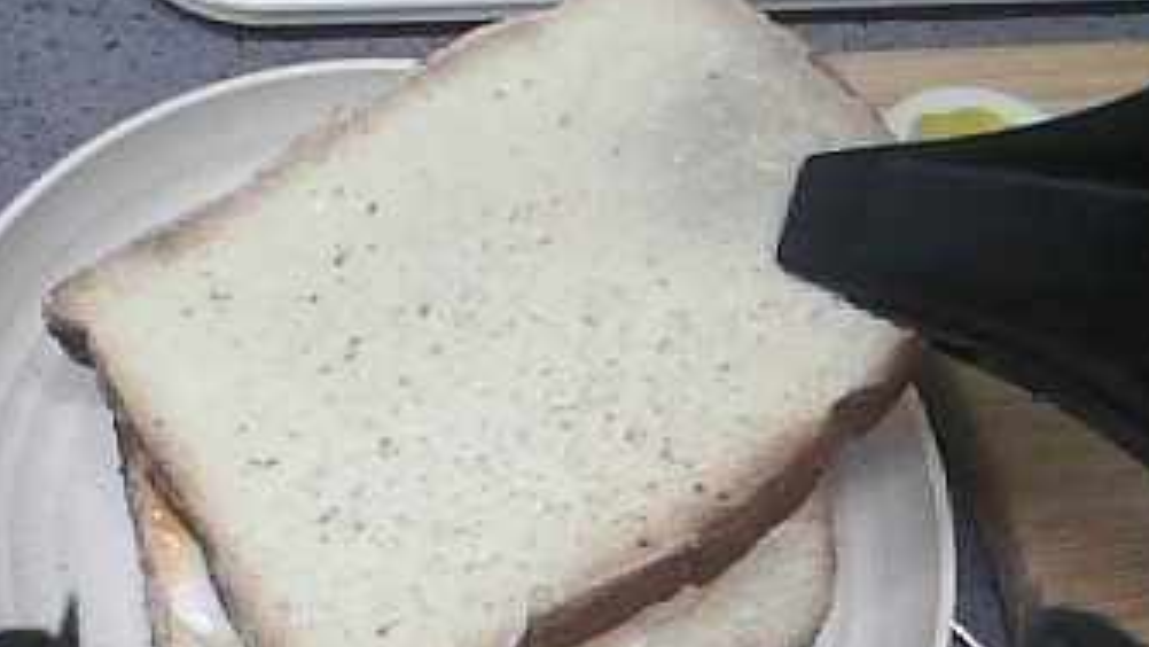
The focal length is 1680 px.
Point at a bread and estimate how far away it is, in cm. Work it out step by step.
Position in the image: (479, 376)
Edges: (207, 562), (783, 211)
Apparent size = sqrt((783 - 207)^2 + (562 - 211)^2) = 675 px
Actual size ≈ 11.7 cm
Distance from the camera = focal length * actual size / apparent size = 1680 * 11.7 / 675 = 29.1 cm
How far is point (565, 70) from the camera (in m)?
0.319
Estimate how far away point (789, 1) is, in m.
0.429
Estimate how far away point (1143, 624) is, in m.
0.336
